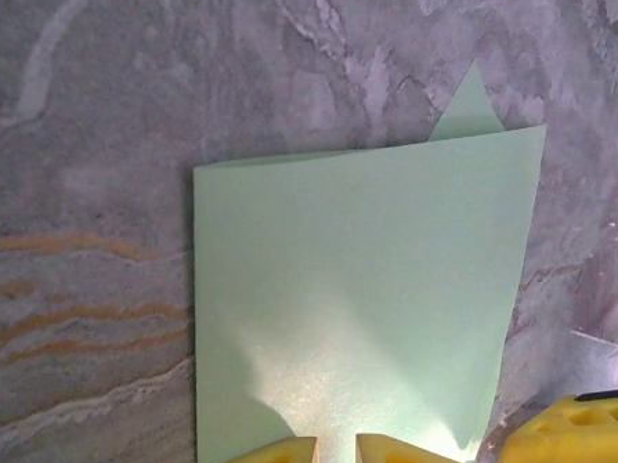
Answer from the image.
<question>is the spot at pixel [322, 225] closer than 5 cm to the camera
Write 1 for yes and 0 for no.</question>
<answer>0</answer>
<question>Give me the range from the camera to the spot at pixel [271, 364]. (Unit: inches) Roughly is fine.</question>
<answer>Approximately 3 in</answer>
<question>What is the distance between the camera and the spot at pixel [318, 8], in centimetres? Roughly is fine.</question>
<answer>Approximately 7 cm</answer>
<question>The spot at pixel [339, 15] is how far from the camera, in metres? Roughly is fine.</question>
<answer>Approximately 0.07 m</answer>
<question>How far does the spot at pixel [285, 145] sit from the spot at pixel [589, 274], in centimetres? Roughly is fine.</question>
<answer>Approximately 17 cm</answer>
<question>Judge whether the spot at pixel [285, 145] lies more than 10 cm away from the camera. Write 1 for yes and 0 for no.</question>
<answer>0</answer>
